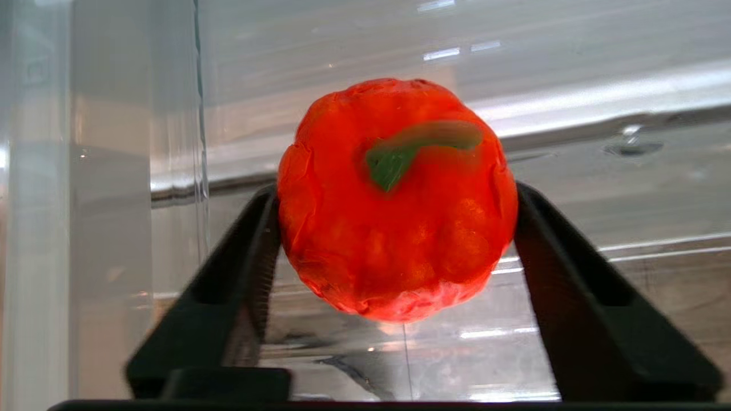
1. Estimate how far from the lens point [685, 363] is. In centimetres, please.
6
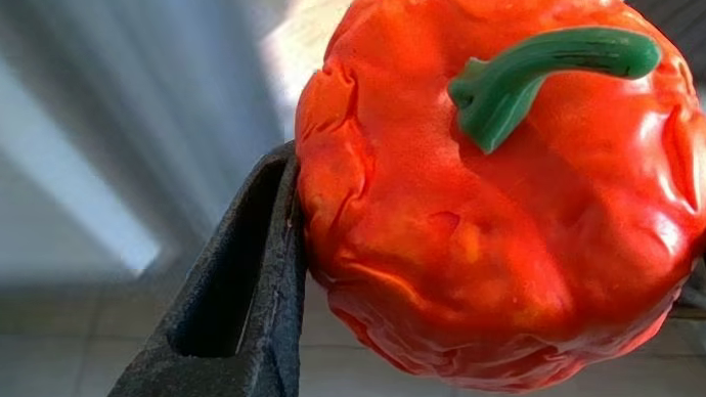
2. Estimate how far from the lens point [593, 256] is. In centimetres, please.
8
